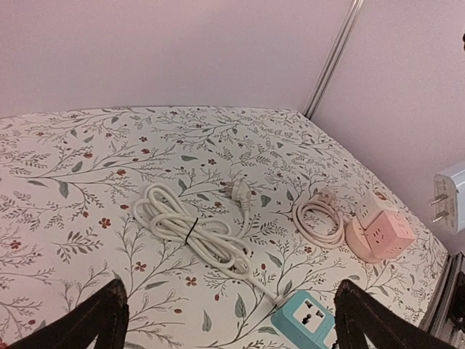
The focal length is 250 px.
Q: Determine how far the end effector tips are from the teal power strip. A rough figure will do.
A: Approximately 20 cm.
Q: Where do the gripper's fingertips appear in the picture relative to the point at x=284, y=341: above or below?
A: Above.
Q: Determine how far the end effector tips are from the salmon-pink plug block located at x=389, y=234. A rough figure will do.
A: Approximately 35 cm.
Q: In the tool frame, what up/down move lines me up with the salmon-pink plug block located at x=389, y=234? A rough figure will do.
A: 14 cm down.
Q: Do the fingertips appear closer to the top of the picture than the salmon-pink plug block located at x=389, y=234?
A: No.
